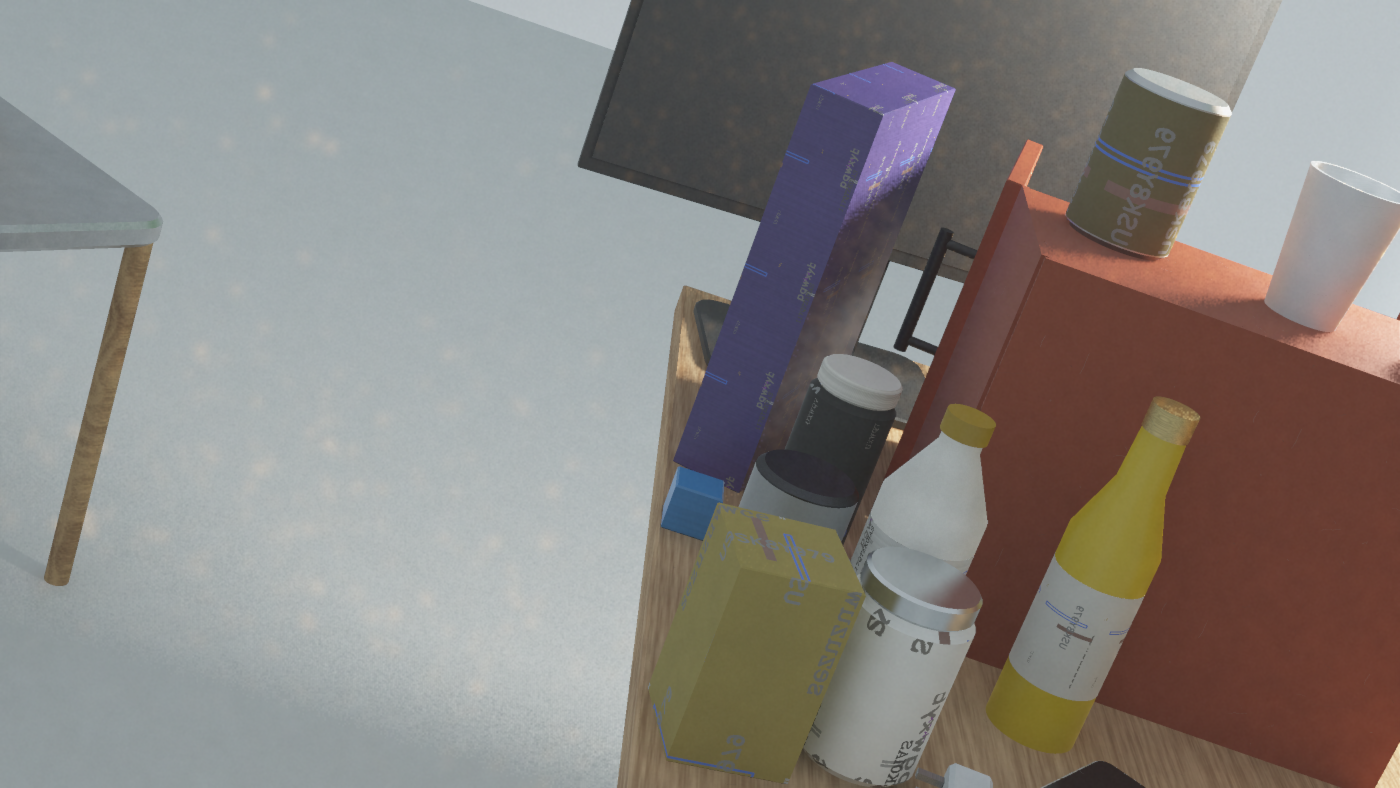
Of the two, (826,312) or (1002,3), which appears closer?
(826,312)

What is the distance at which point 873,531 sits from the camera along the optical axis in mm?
1179

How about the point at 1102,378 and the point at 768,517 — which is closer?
the point at 768,517

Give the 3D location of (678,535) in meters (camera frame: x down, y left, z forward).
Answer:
(0.096, 0.015, 1.355)

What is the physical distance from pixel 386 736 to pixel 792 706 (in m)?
1.227

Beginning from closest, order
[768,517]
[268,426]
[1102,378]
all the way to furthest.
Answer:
[768,517] < [1102,378] < [268,426]

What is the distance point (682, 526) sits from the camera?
135.4 cm

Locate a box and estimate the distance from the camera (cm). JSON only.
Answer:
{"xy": [813, 261], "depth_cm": 139.0}

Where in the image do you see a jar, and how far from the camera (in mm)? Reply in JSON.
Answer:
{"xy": [894, 668], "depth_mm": 1100}

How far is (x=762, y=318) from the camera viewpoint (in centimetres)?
141.4

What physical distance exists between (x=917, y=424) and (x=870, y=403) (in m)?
0.184

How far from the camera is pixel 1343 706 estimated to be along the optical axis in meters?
1.321

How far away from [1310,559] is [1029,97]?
1.743 feet

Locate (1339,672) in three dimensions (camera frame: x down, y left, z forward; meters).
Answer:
(0.184, -0.422, 1.313)

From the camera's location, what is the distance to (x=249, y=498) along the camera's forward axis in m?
2.620

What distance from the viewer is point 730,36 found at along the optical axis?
5.322ft

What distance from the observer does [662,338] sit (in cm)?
370.3

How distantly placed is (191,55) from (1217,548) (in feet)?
11.393

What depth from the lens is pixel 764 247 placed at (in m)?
1.401
